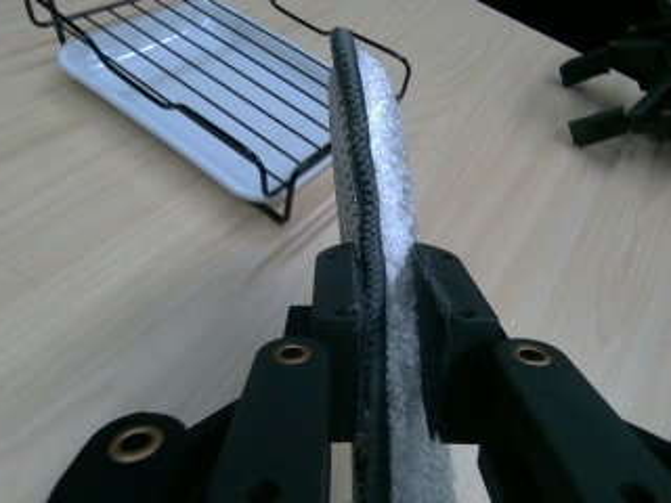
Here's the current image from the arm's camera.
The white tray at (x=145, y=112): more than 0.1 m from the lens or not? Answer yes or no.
Yes.

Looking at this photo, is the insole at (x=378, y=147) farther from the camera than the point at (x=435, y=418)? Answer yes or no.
Yes.

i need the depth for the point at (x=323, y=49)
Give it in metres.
Roughly 0.395 m.

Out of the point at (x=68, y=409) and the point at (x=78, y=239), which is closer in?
The point at (x=68, y=409) is closer to the camera.

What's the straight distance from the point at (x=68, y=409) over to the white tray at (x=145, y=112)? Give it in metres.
Best guess: 0.172 m.

